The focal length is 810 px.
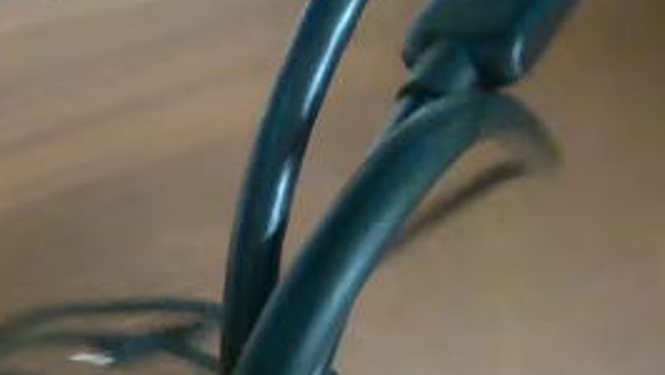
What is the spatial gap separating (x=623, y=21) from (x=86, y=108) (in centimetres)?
45.0

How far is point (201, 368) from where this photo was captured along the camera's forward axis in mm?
448

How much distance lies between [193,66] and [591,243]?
29.8cm

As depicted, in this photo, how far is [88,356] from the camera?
43.0 centimetres

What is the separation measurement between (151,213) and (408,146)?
1.357 ft

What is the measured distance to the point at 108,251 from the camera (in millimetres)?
462

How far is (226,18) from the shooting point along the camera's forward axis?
22.44 inches

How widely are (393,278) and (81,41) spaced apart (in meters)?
0.254

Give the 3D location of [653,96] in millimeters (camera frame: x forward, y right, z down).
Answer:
(670, 250, -71)

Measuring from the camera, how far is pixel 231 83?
545mm

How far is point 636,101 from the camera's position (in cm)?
66.2

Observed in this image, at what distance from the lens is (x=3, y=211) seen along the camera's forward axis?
1.482 feet

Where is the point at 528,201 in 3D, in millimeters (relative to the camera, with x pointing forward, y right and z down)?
(580, 134, 10)

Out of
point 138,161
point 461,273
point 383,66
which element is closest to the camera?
point 138,161

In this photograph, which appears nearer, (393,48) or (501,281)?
(501,281)

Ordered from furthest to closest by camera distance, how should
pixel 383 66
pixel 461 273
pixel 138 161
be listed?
pixel 383 66 → pixel 461 273 → pixel 138 161

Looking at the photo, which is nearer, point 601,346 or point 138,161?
point 138,161

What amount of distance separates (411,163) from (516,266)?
482 millimetres

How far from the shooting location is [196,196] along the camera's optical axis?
19.60 inches

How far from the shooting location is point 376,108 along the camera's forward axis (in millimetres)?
575

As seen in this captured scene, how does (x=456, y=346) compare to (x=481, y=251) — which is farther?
(x=481, y=251)

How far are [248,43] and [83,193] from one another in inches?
6.50

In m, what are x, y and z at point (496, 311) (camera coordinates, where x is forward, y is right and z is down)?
(0.530, 0.103, 0.079)
